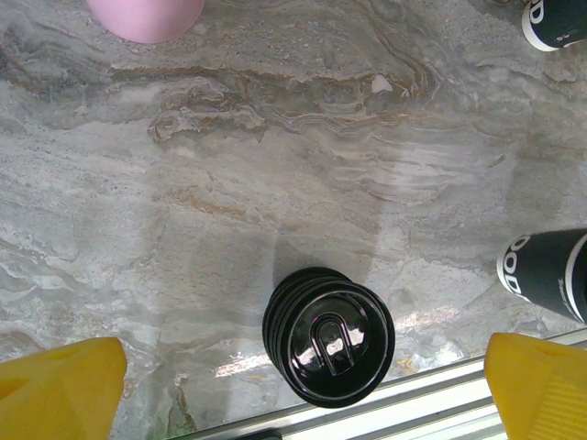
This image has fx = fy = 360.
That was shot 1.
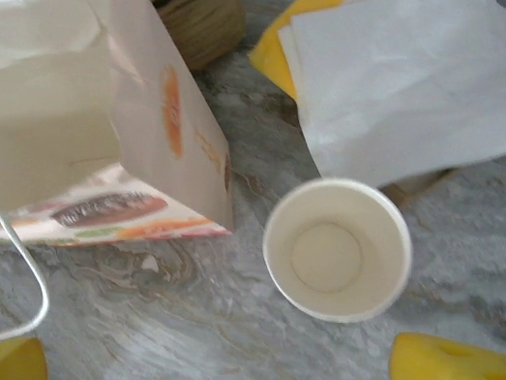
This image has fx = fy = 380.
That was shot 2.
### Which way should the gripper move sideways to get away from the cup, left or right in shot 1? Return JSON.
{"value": "right"}

